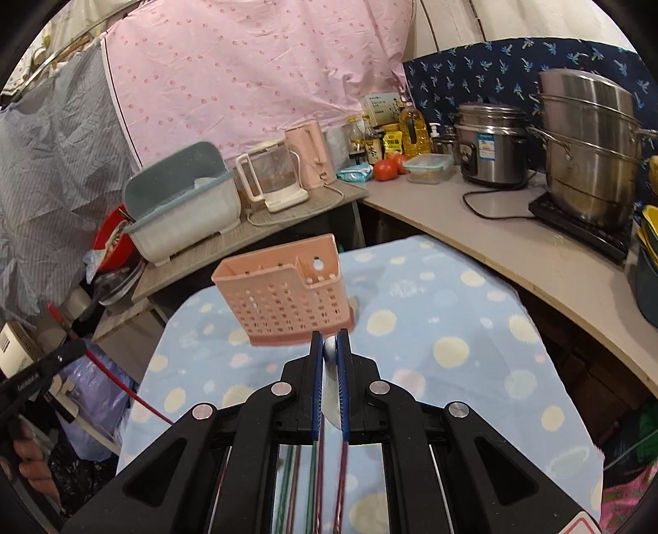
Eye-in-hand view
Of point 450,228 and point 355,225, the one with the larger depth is point 355,225.
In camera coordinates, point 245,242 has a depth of 68.3 centimeters.
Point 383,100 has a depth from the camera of 101.9 centimeters.
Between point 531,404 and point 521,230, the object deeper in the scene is point 521,230.
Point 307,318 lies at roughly 38.3 centimeters from the camera.
